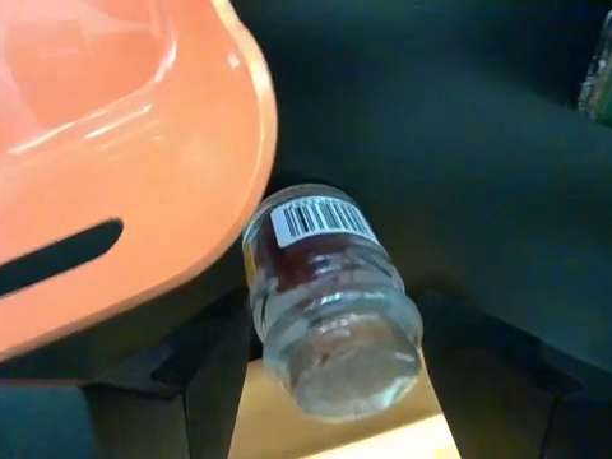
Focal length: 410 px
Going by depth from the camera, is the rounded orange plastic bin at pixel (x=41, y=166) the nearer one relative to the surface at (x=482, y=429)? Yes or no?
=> No
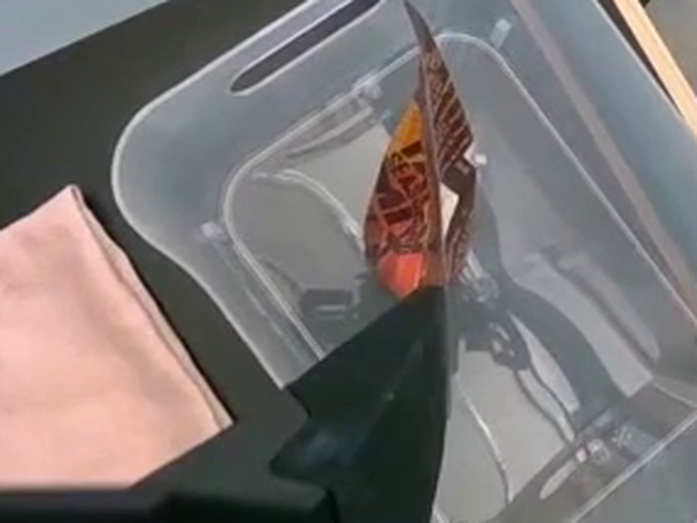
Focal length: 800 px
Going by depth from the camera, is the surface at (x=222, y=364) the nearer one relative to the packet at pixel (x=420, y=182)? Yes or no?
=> No
